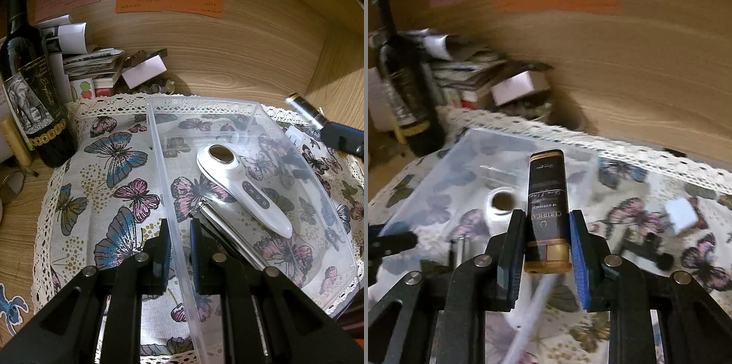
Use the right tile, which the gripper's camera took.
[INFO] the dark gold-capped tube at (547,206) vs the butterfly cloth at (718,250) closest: dark gold-capped tube
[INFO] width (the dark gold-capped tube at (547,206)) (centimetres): 2.2
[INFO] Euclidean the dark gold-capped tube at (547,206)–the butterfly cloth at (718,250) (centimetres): 24.0
